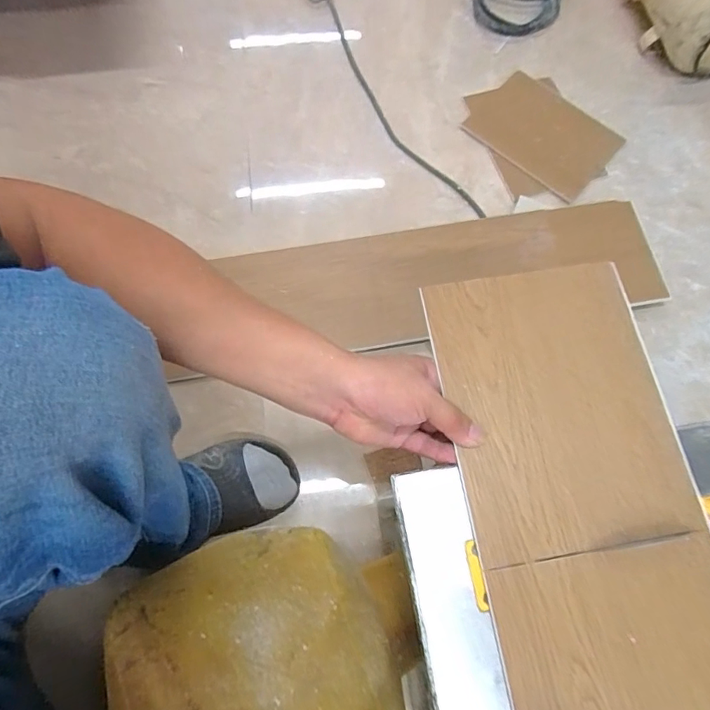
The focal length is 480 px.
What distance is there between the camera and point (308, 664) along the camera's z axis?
37.7 cm

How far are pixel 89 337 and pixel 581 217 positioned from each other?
784 mm

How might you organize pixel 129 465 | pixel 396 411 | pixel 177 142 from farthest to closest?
pixel 177 142, pixel 396 411, pixel 129 465

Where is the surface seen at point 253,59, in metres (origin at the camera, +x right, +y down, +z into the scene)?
(-0.196, -0.573, 0.923)

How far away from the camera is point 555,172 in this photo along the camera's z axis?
84.9 cm

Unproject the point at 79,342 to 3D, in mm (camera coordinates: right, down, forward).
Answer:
(-119, -5, 207)

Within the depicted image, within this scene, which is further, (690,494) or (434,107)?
(434,107)

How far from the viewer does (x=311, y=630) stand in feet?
1.281

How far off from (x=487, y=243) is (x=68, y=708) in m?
0.795

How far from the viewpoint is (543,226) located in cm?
78.2

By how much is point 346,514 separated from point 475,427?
1.061 ft

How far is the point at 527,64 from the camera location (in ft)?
3.055

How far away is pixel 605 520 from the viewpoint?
373mm

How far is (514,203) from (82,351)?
765 mm

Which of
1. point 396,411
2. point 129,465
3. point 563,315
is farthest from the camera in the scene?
point 563,315

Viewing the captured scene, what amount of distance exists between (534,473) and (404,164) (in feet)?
2.080

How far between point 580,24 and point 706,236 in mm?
522

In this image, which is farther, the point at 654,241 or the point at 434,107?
the point at 434,107

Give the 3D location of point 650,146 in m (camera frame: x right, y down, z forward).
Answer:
(0.548, -0.385, 0.884)

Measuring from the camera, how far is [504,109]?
2.922 ft

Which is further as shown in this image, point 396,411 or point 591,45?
point 591,45

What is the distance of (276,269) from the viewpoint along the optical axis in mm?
749

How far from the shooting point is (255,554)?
43.2 cm
